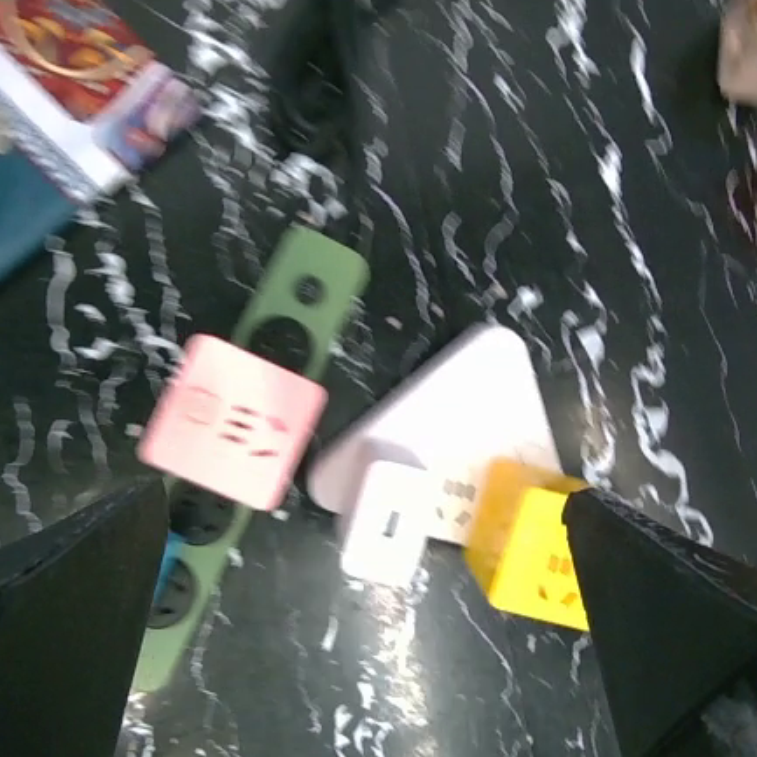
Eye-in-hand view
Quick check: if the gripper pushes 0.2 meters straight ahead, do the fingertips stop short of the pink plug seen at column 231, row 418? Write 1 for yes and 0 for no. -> 0
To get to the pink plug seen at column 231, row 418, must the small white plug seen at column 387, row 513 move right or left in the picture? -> Left
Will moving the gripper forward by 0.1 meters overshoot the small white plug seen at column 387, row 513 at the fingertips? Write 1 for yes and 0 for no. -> 1
